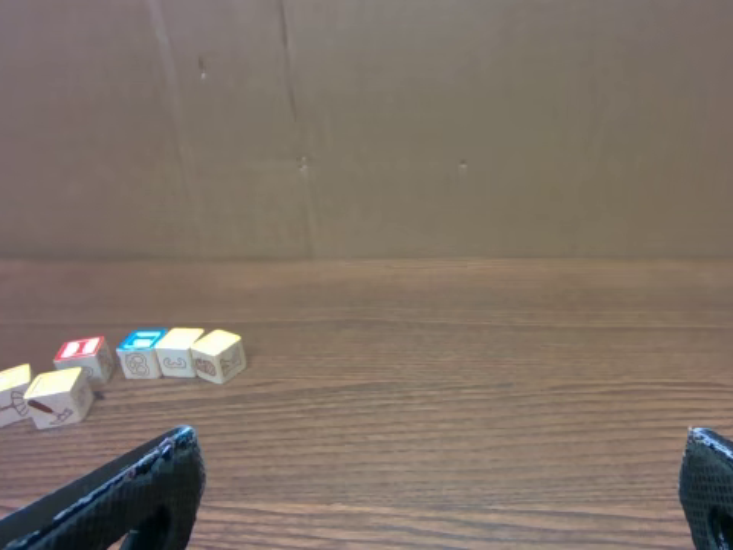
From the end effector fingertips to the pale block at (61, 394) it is 0.384 metres.
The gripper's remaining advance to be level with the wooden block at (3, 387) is 0.218 metres.
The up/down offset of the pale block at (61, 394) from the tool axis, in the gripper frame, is 0.158 metres down.
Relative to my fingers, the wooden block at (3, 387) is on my left.
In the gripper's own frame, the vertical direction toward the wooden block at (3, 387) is down.
